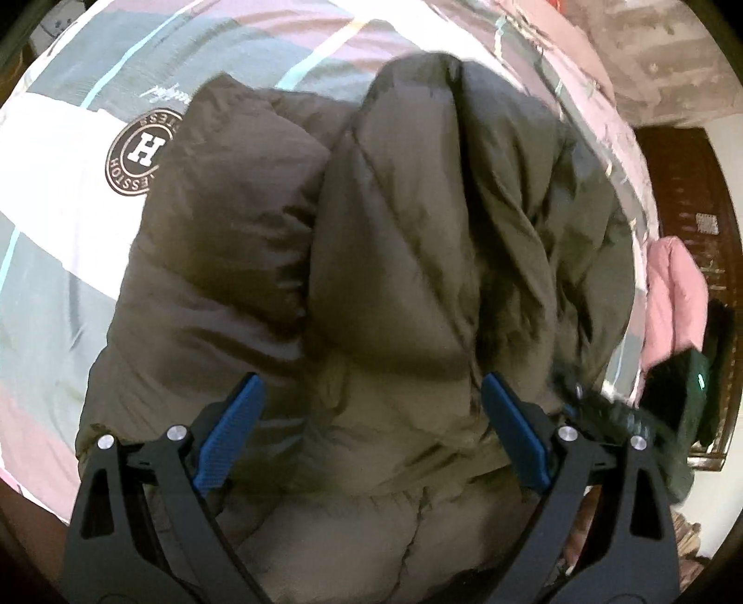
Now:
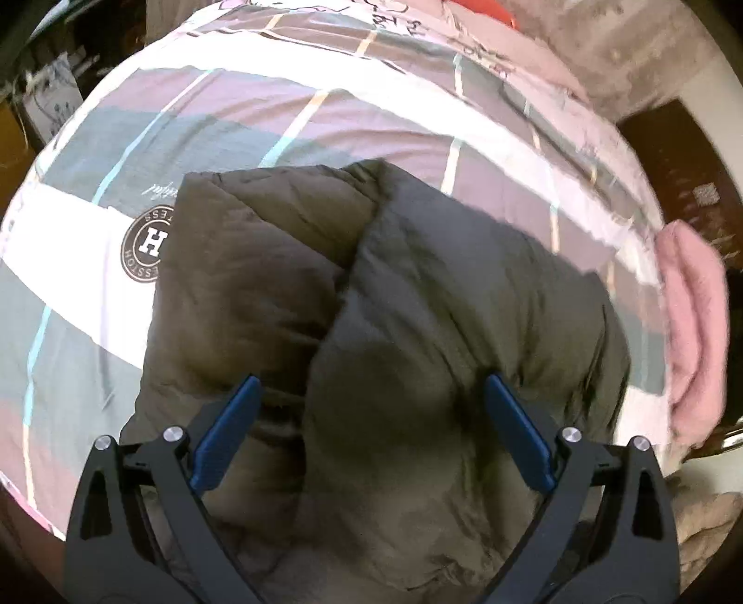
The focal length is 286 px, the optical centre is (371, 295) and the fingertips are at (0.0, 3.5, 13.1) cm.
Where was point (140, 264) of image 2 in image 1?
[126, 174]
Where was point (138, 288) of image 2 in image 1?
[121, 202]
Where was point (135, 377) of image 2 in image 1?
[108, 308]
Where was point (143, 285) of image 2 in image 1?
[128, 199]
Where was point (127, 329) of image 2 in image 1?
[104, 251]
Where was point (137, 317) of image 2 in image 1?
[117, 236]
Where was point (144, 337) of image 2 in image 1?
[124, 261]
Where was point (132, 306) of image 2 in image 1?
[112, 223]
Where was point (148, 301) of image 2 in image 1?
[133, 217]
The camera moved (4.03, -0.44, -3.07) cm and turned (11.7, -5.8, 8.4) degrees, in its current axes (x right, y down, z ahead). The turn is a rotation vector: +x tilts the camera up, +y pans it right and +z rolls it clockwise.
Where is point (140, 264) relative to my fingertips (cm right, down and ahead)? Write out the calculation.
Same point in image 1: (126, 174)
Lens distortion: too large to triangulate
Estimated depth ≈ 22.6 cm
Right of the camera ≈ -24.4 cm
Down from the camera ≈ -3.3 cm
From the fingertips = (right, down, depth) − fingertips = (-24.4, -3.3, 22.6) − (0.0, 3.5, 13.1) = (-24.4, -6.8, 9.5) cm
Would closing now pinch that exact spot? no
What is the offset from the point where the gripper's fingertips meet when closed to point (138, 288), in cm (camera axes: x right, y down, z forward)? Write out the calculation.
Same point in image 1: (121, 202)
Lens distortion: too large to triangulate
Estimated depth ≈ 22.0 cm
Right of the camera ≈ -23.9 cm
Down from the camera ≈ -0.7 cm
From the fingertips = (right, down, depth) − fingertips = (-23.9, -0.7, 22.0) − (0.0, 3.5, 13.1) = (-23.9, -4.2, 8.9) cm
Would closing now pinch that exact spot? no
